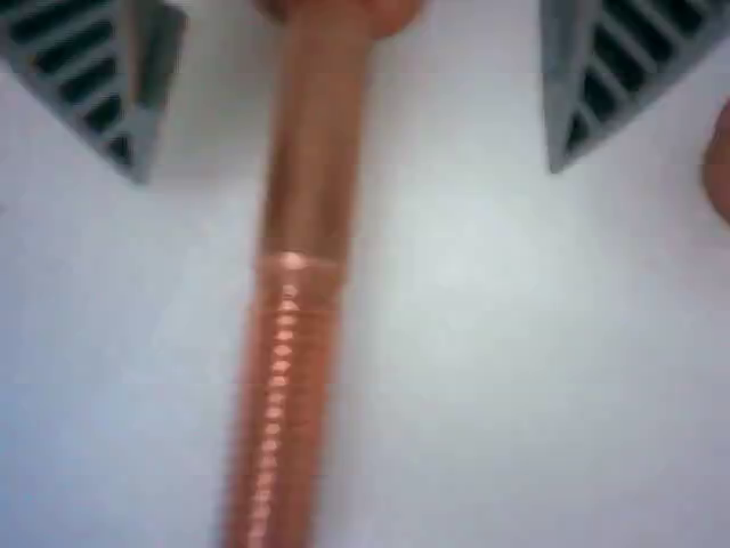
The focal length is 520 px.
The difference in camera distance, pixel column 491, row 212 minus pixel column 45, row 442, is -0.062 meters.
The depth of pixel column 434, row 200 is 0.125 meters.
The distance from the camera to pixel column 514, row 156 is 0.118 meters.
